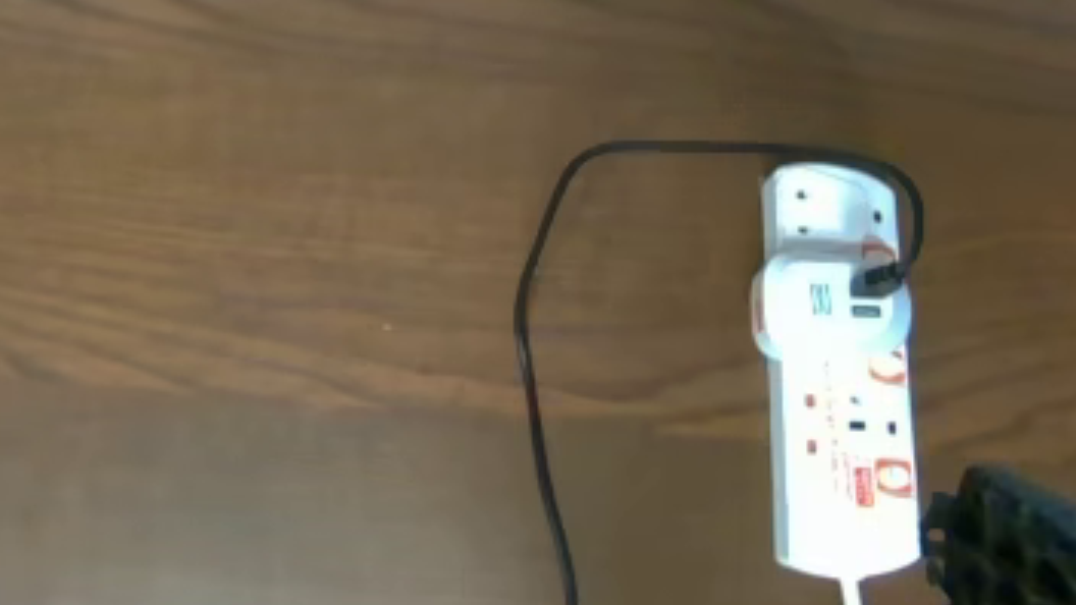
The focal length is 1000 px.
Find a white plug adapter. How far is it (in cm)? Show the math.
Position in the image: (832, 331)
Edges: (825, 167), (843, 579)
Size in pixels = √((843 - 825)² + (579 - 167)²) = 412 px
Real size ≈ 20.4 cm
Distance from the camera = focal length × real size / size in pixels = 1000 × 20.4 / 412 = 49.5 cm
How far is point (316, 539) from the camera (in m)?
0.505
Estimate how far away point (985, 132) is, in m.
0.552
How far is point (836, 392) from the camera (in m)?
0.487
